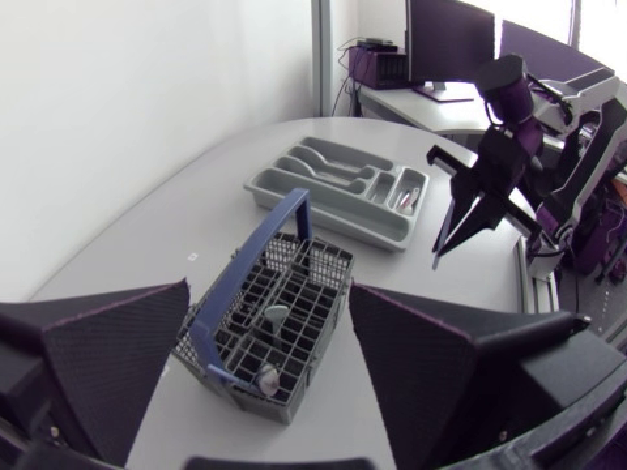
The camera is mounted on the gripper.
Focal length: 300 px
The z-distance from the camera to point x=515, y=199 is 68.8 centimeters.
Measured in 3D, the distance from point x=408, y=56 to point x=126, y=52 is 111.9 centimeters.
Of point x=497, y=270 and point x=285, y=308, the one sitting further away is point x=497, y=270.
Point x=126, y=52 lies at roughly 47.4 centimeters from the camera.
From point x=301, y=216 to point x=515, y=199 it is 67.2 centimeters.
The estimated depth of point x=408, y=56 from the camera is 109.4 centimeters.
